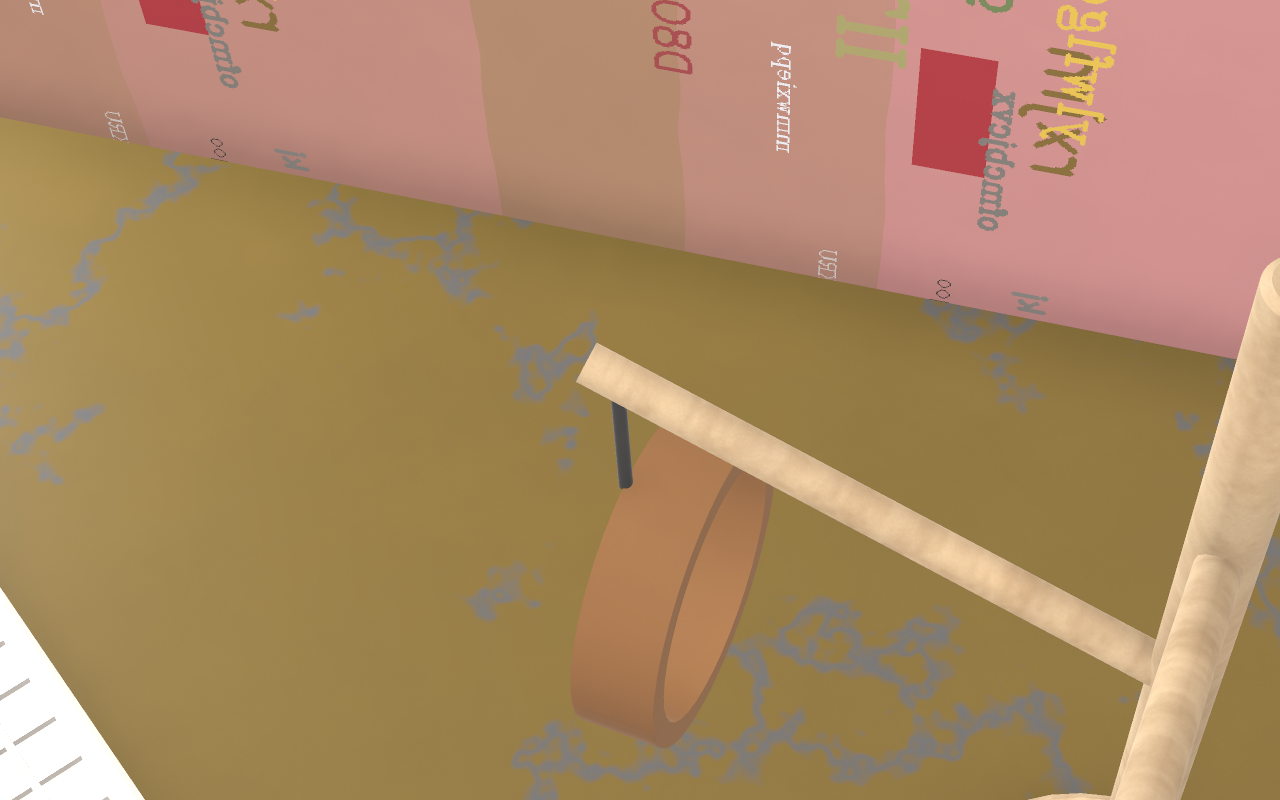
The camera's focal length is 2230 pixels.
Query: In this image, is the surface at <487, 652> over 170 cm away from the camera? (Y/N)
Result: N
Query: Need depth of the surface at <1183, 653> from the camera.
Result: roughly 45.8 cm
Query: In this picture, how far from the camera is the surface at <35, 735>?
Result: roughly 76.3 cm
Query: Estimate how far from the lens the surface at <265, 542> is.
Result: roughly 82.2 cm
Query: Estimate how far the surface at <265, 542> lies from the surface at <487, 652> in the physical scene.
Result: roughly 9.7 cm
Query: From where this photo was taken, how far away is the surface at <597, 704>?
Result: roughly 59.8 cm
